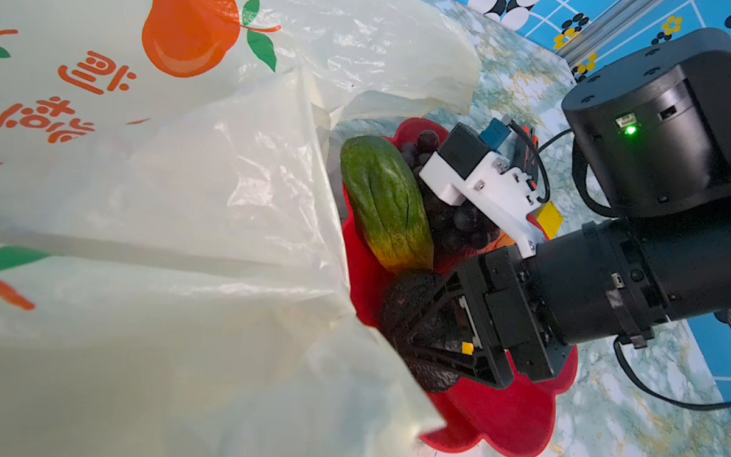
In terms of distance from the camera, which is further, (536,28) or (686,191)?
(536,28)

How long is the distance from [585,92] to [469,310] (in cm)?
12.4

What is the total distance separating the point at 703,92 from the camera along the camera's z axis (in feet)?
0.53

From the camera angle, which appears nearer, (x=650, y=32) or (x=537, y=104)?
(x=537, y=104)

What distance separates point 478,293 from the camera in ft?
0.77

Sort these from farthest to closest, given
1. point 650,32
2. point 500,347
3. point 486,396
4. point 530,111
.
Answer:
1. point 650,32
2. point 530,111
3. point 486,396
4. point 500,347

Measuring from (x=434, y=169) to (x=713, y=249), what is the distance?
14.9 centimetres

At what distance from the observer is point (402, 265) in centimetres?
31.2

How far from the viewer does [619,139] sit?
181 millimetres

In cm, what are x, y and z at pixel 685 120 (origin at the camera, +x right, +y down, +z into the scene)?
(13.5, -4.3, 16.8)

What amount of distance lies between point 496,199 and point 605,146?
0.08m

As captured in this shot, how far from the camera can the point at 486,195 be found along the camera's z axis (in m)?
0.26

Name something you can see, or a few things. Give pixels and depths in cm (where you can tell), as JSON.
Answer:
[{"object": "cream-yellow plastic bag", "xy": [73, 158]}, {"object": "red flower-shaped plate", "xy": [503, 423], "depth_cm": 31.2}]

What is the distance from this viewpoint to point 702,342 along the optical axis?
666 millimetres

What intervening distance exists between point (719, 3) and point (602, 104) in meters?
0.73

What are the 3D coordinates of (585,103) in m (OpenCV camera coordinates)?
(0.102, -0.055, 0.185)

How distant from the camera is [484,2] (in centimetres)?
68.1

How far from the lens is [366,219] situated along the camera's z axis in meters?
0.29
